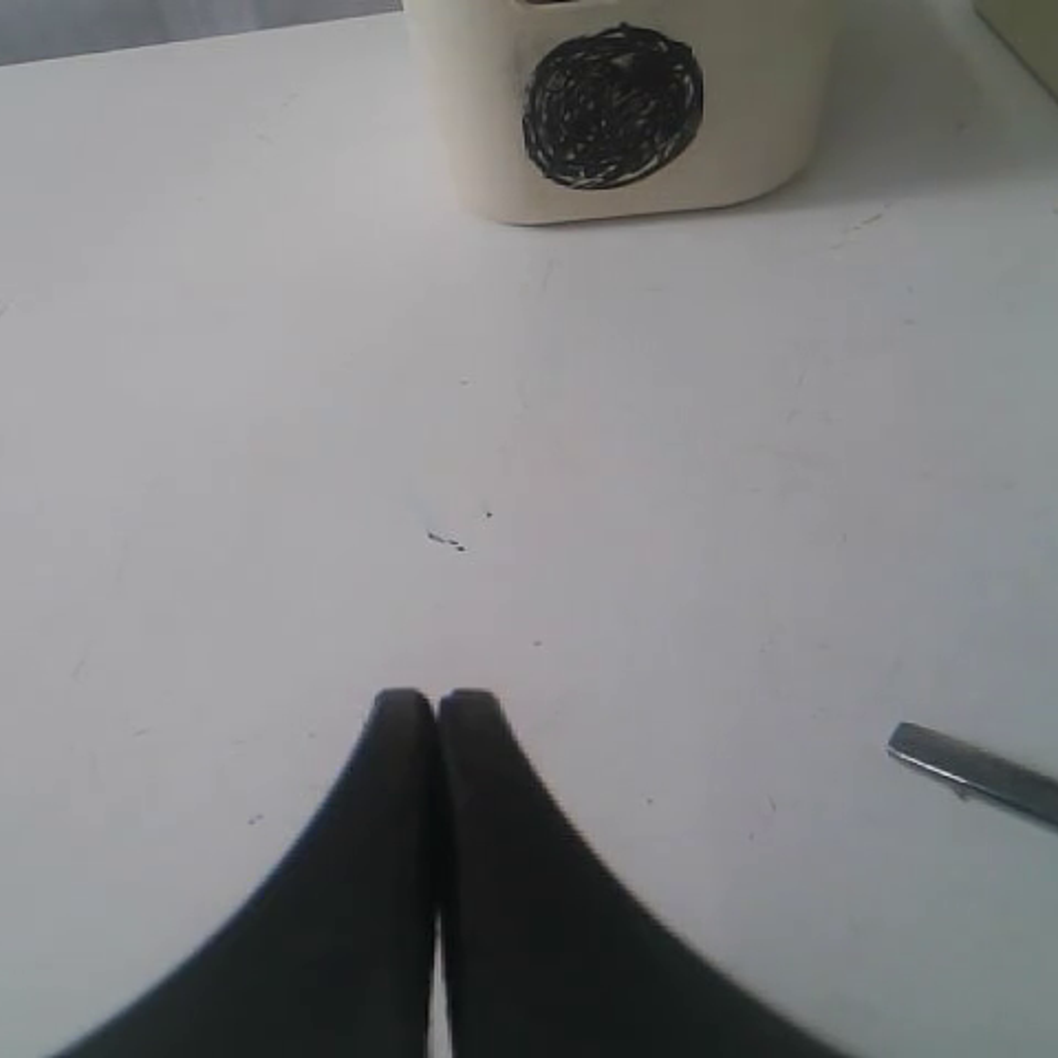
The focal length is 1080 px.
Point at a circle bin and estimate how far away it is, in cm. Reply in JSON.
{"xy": [611, 111], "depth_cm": 35.3}
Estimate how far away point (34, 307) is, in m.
0.435
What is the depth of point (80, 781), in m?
0.254
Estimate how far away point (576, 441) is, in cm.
32.0
